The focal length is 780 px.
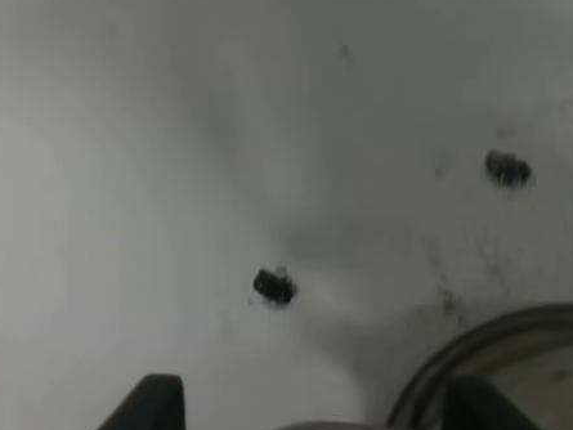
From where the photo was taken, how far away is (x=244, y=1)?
0.648 feet

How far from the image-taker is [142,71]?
202 mm

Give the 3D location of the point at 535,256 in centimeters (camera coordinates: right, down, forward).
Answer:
(6.2, 1.0, 19.4)

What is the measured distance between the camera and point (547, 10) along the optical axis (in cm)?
18.9

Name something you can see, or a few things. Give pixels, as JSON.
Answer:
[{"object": "teapot", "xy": [562, 390]}]

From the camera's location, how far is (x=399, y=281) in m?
0.20

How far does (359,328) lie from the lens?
0.20 meters

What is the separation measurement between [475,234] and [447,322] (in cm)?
2.3

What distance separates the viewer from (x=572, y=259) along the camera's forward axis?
0.19m

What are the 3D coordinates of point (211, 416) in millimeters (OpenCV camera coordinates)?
(-20, 54, 208)

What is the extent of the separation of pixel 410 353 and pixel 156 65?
9.9 centimetres

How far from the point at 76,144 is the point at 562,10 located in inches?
4.97

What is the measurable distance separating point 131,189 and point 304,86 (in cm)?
5.3

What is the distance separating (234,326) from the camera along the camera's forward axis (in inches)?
8.09

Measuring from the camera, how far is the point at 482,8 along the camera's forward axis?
0.19 m
